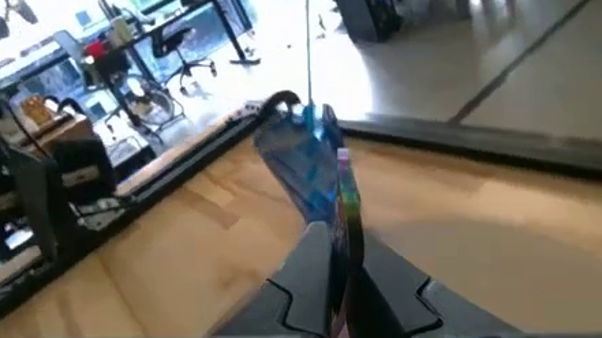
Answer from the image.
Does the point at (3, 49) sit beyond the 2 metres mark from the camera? Yes.
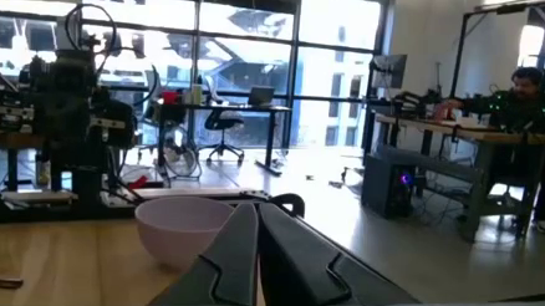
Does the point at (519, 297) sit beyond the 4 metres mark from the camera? No.
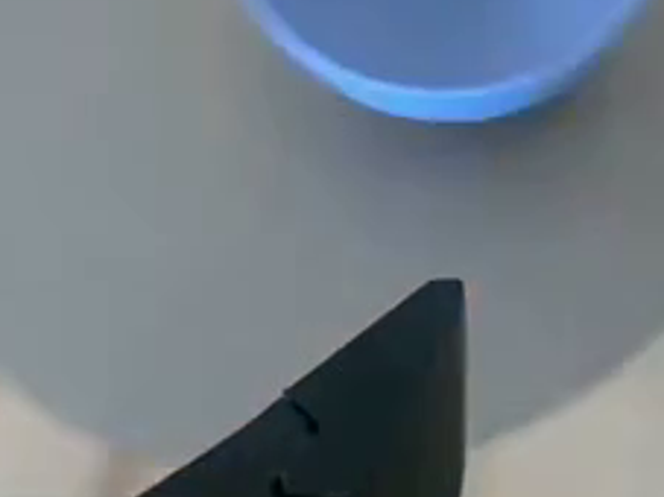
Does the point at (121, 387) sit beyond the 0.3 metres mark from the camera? Yes.
